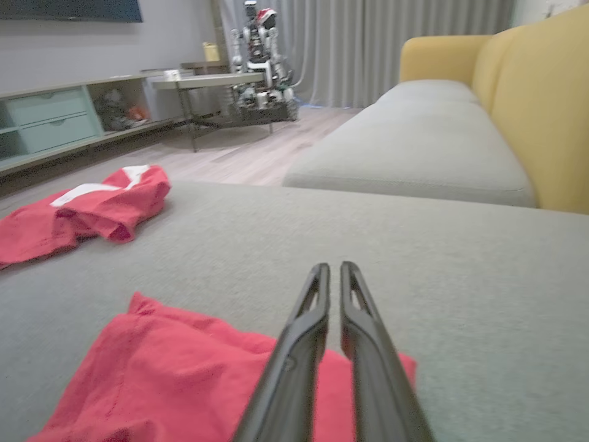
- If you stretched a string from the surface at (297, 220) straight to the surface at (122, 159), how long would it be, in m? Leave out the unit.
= 2.28
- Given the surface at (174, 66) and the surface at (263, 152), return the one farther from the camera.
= surface at (174, 66)
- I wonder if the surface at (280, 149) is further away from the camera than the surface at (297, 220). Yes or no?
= yes
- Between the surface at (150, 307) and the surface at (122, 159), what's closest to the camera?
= surface at (150, 307)
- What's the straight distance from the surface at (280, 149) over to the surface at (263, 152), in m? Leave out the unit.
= 0.13
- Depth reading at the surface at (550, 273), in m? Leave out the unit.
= 0.25
